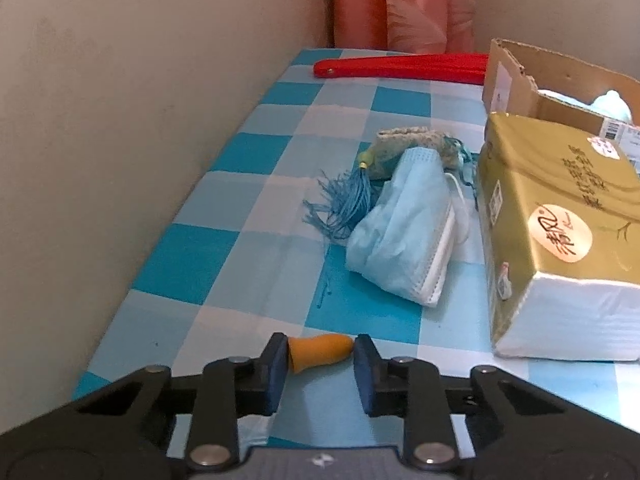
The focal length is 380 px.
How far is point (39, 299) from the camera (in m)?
0.137
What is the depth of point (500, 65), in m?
0.268
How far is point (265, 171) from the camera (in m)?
0.268
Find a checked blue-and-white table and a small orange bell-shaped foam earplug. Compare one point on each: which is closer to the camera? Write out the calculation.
Checked blue-and-white table: pixel (224, 216), depth ~ 24.0 cm
Small orange bell-shaped foam earplug: pixel (321, 352), depth ~ 15.5 cm
Comparison: 15.5 < 24.0
Answer: small orange bell-shaped foam earplug
